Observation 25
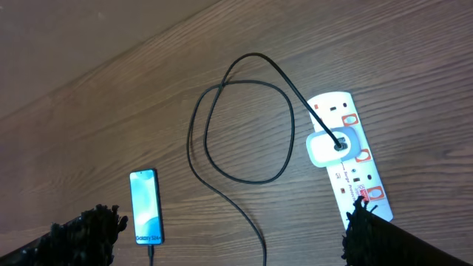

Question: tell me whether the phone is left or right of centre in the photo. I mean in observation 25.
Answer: Left.

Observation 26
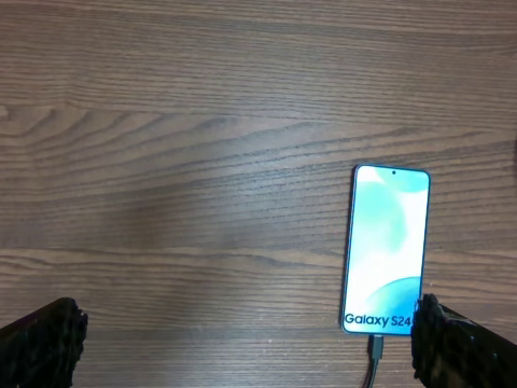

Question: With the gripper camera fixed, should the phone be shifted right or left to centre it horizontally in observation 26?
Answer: Left.

